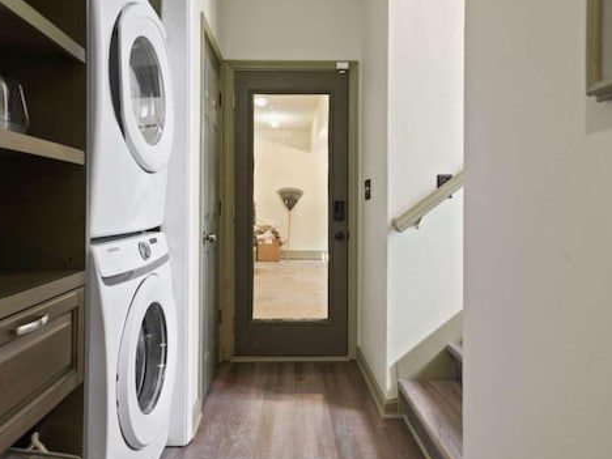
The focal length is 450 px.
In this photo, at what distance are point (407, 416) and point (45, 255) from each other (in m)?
1.84

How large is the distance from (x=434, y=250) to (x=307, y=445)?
1.14 meters

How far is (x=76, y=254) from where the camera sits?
119 centimetres

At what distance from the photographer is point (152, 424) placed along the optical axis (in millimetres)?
1540

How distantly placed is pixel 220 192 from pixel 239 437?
1594mm

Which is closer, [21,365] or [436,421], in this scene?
[21,365]

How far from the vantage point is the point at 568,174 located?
2.76 feet

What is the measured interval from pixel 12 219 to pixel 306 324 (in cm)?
235

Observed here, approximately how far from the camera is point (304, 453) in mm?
2053

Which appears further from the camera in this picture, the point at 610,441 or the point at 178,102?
the point at 178,102

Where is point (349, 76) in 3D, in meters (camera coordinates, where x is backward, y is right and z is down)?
(-3.24, 0.31, -1.09)

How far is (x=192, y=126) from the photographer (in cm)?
214

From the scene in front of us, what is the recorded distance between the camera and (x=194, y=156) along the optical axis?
217 centimetres

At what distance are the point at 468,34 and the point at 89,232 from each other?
1187 millimetres

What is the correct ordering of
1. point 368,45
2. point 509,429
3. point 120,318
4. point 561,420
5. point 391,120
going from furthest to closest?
point 368,45 → point 391,120 → point 120,318 → point 509,429 → point 561,420

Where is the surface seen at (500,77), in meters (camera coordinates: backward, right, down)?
(-1.11, 0.47, -0.37)

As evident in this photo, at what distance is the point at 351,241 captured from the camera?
3274 millimetres

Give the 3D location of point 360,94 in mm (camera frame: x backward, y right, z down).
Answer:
(-3187, 378, -945)

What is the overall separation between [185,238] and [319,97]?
1745 mm

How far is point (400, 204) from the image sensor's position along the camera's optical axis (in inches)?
93.2

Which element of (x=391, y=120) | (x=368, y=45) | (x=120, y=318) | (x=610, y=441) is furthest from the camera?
(x=368, y=45)

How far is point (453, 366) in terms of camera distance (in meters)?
2.40

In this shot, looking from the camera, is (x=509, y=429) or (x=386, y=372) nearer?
(x=509, y=429)
